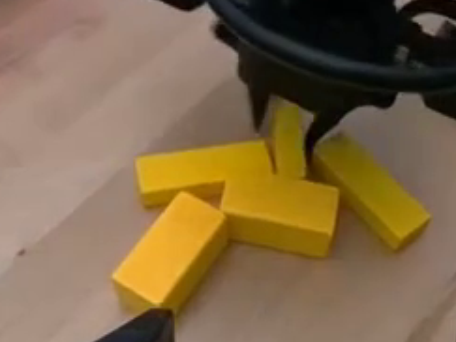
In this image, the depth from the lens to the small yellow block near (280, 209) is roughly 12 inches.
